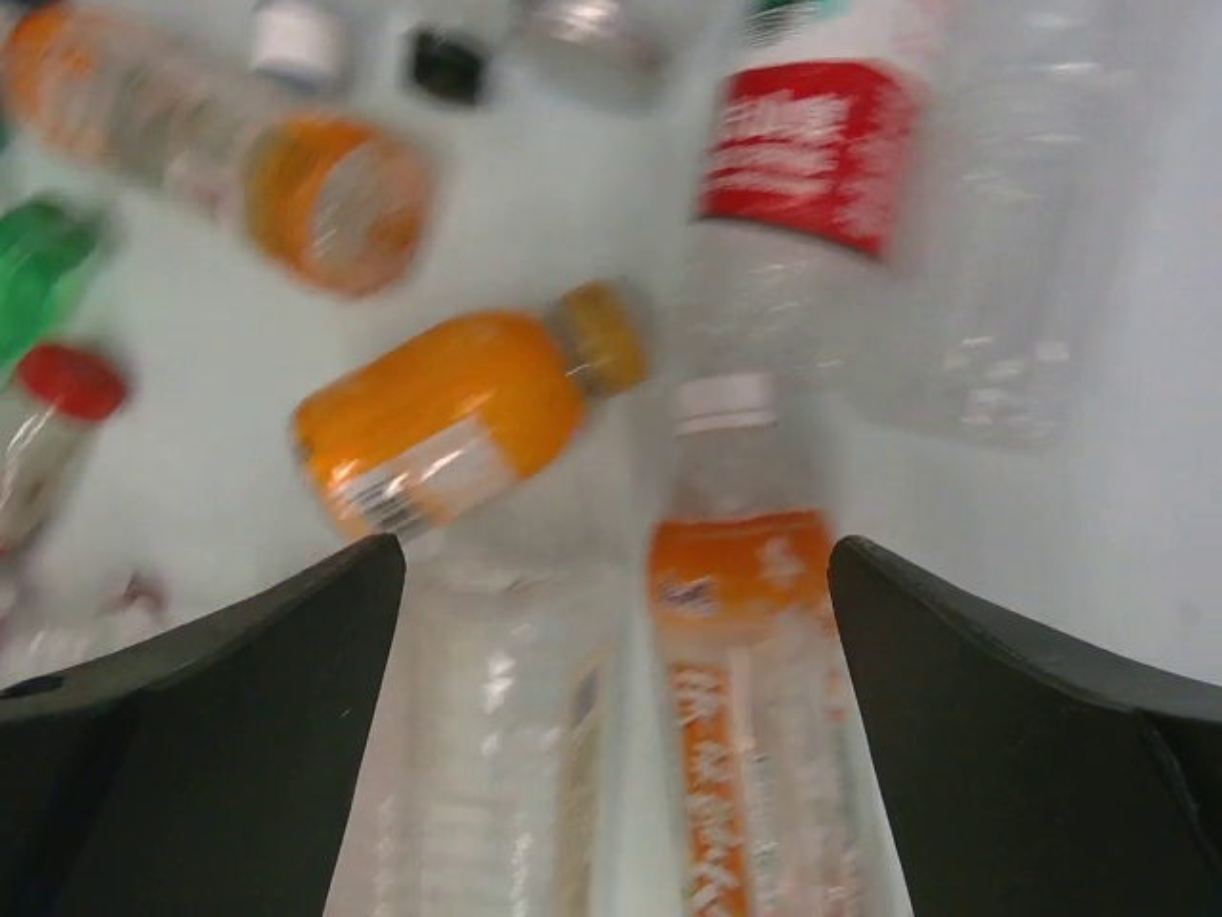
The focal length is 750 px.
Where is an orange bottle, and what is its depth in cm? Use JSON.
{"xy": [464, 411], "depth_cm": 23.8}
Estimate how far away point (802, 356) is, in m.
0.22
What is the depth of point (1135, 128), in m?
0.24
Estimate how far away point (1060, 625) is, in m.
0.25
